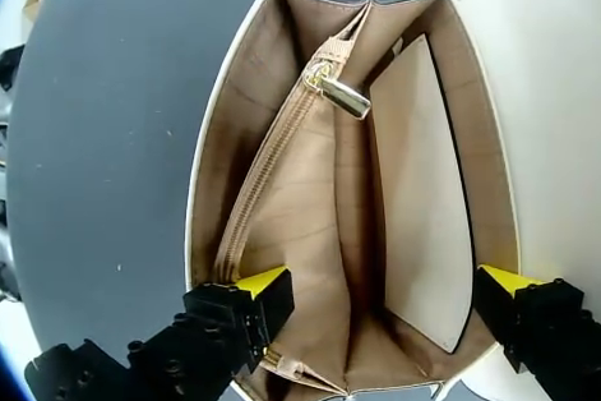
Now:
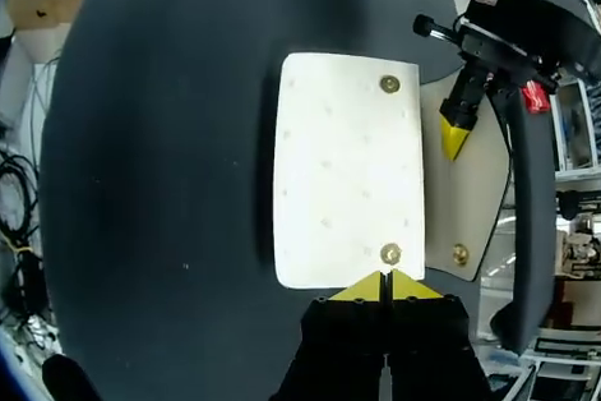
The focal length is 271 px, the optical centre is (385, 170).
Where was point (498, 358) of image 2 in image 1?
hidden
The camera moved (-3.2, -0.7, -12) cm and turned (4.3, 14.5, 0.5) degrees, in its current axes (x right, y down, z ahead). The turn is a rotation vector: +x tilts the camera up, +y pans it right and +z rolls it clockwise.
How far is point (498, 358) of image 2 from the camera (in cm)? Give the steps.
In image 1: hidden, so can't triangulate
Depth ≈ 142.3 cm
